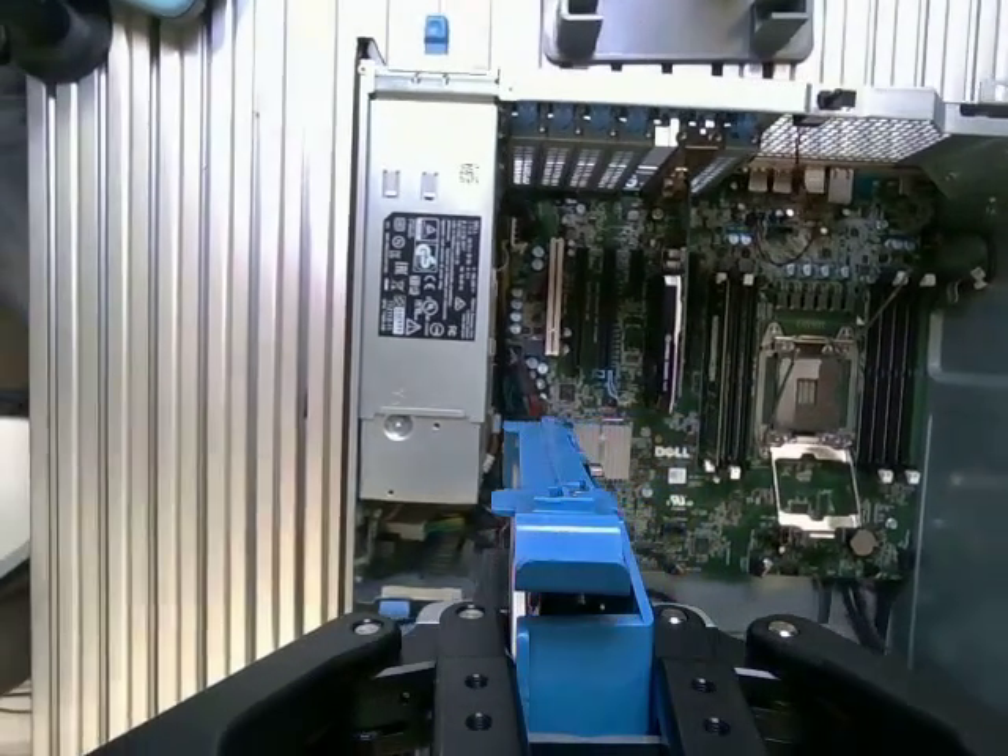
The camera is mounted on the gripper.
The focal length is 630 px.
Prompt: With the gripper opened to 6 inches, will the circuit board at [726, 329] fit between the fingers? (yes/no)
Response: no

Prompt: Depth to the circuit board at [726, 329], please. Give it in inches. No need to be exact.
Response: 18 inches from the camera.

